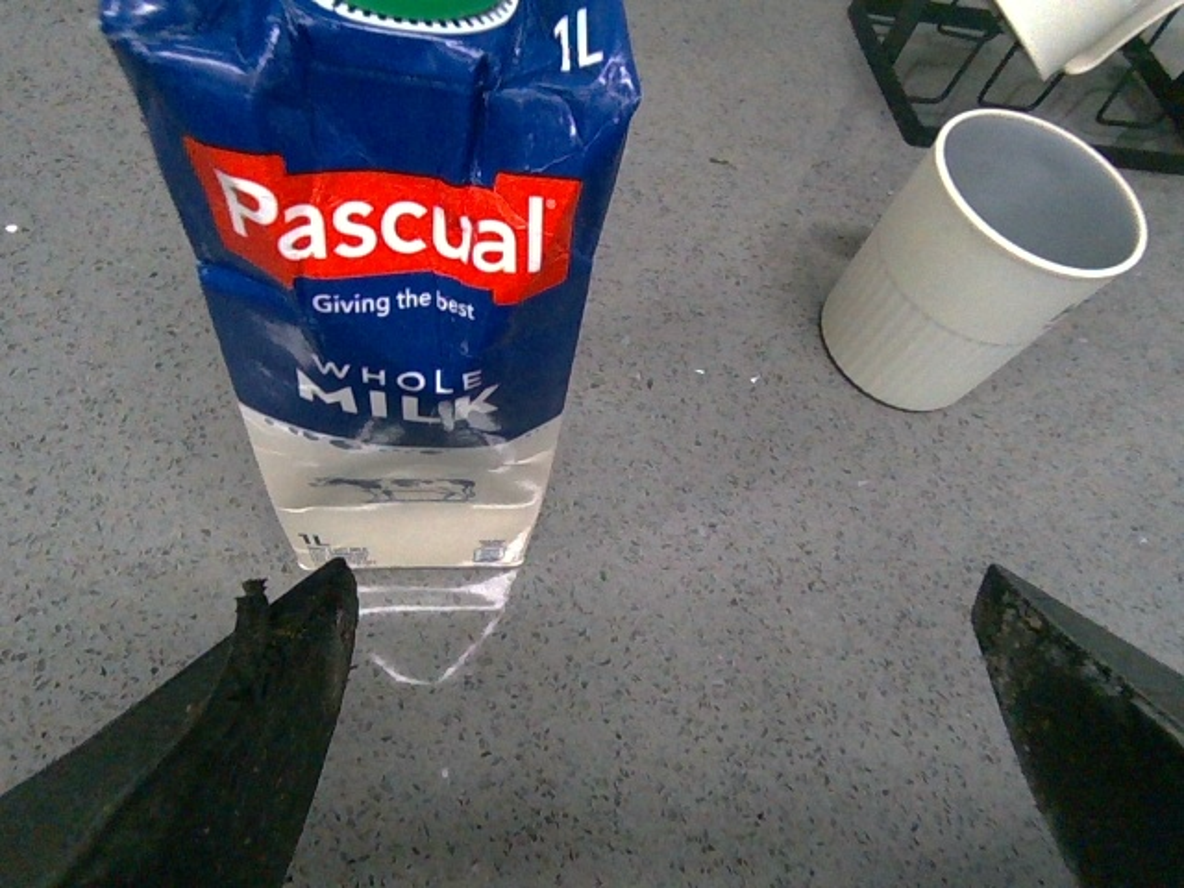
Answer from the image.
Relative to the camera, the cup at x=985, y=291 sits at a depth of 0.261 m.
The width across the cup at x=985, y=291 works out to 0.077 m.
